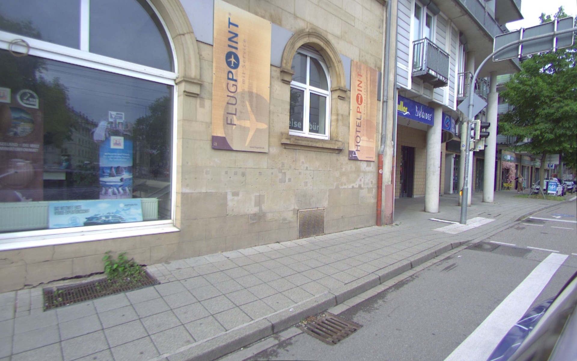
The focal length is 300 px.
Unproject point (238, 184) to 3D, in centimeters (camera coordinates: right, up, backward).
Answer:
(-76, -12, -493)

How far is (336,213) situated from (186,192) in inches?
138

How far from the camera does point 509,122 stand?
2603 centimetres

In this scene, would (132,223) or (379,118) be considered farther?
(379,118)

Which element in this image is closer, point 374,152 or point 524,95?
point 374,152

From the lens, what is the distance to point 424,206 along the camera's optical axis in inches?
513

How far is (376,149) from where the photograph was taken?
7585mm

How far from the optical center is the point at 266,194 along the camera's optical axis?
532 cm

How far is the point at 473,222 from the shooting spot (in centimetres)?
930

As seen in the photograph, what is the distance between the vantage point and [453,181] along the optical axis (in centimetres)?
2248

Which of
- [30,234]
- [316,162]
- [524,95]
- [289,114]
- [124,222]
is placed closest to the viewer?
[30,234]

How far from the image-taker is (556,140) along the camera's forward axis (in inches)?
852

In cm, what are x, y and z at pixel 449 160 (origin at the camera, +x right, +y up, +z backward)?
(1244, 119, -2250)

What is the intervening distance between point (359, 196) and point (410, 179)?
12.7 meters

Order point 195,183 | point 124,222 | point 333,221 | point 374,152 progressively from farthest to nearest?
point 374,152, point 333,221, point 195,183, point 124,222

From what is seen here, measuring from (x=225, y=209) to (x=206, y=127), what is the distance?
127 centimetres

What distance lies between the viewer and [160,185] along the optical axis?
449cm

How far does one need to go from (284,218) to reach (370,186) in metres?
2.92

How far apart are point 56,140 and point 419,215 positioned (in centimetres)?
1013

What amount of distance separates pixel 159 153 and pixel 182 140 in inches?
15.4

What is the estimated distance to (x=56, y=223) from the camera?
364 cm

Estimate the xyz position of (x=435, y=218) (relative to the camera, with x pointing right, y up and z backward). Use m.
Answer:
(4.90, -1.30, -9.70)

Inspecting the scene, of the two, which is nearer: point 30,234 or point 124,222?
point 30,234
